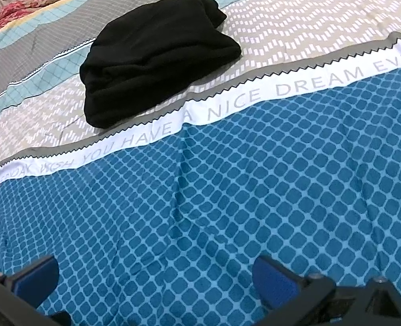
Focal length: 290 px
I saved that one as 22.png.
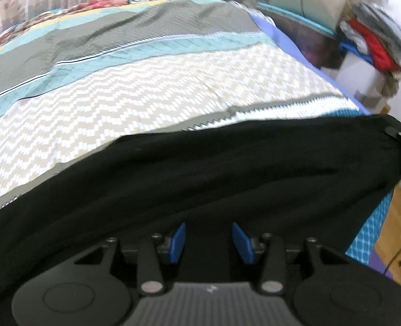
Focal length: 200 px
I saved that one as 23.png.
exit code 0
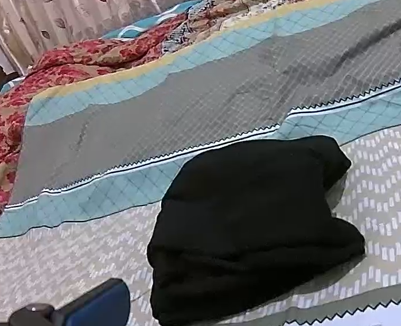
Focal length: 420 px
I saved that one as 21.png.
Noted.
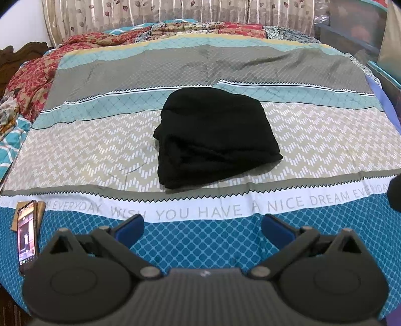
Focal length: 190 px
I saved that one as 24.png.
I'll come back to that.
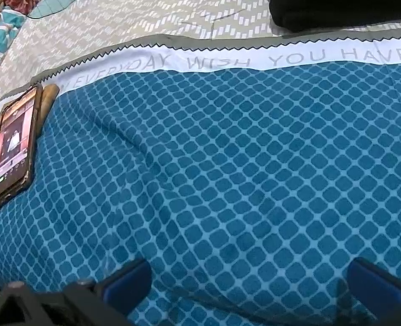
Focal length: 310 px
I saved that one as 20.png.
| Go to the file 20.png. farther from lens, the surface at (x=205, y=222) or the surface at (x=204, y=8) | The surface at (x=204, y=8). |
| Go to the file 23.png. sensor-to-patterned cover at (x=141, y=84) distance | 33.9 centimetres. |
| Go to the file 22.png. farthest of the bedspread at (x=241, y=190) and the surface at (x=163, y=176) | The surface at (x=163, y=176). |
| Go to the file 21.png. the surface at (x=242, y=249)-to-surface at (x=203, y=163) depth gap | 12.4 centimetres. |
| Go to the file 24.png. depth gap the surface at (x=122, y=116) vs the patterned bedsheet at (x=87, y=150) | 9.1 centimetres. |
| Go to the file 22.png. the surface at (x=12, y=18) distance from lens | 95.4 centimetres. |
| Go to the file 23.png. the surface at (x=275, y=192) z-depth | 17.3 centimetres. |
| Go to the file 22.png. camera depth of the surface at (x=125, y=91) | 34.8 centimetres. |
